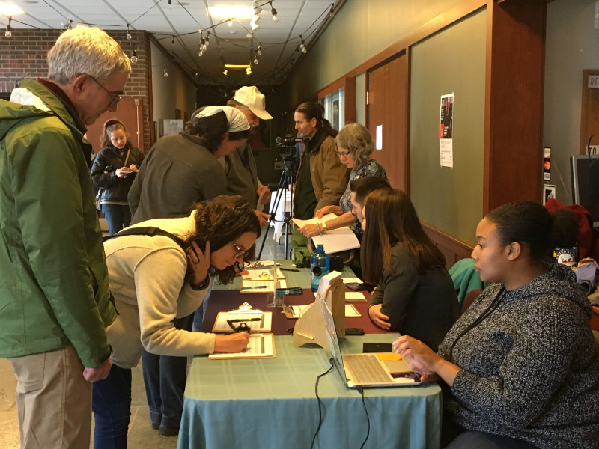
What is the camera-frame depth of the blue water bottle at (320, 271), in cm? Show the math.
Opposite edges: (317, 245), (317, 291)
Real span across the view: about 22.1 cm
Apparent span = 291 - 245 = 46 px
Focal length: about 600 px
Depth = focal length * real span / apparent span = 600 * 22.1 / 46 = 288.3 cm
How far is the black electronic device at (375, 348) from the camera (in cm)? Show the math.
Opposite edges: (362, 347), (392, 347)
Real span across the view: about 9.8 cm
Apparent span = 392 - 362 = 30 px
Depth = focal length * real span / apparent span = 600 * 9.8 / 30 = 196.0 cm
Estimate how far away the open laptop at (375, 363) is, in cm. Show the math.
Opposite edges: (319, 302), (421, 381)
Real span across the view: about 37.7 cm
Apparent span = sqrt((421 - 319)^2 + (381 - 302)^2) = 129 px
Depth = focal length * real span / apparent span = 600 * 37.7 / 129 = 175.3 cm
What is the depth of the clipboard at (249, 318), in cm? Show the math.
Opposite edges: (214, 322), (272, 321)
Real span across the view: about 21.8 cm
Apparent span = sqrt((272 - 214)^2 + (322 - 321)^2) = 58 px
Depth = focal length * real span / apparent span = 600 * 21.8 / 58 = 225.5 cm
